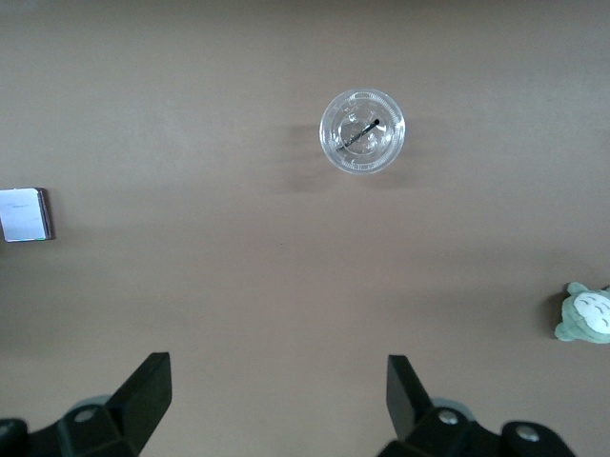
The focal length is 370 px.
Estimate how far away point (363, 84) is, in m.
0.55
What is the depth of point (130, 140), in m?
0.58
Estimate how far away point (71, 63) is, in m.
0.57
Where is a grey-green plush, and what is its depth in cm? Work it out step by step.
Location: (584, 314)
Opposite edges: (581, 340), (585, 287)
Size in the image = sqrt((585 - 581)^2 + (340 - 287)^2) = 53 px
Actual size: about 8.1 cm
Depth = focal length * actual size / size in the image = 370 * 8.1 / 53 = 56.5 cm
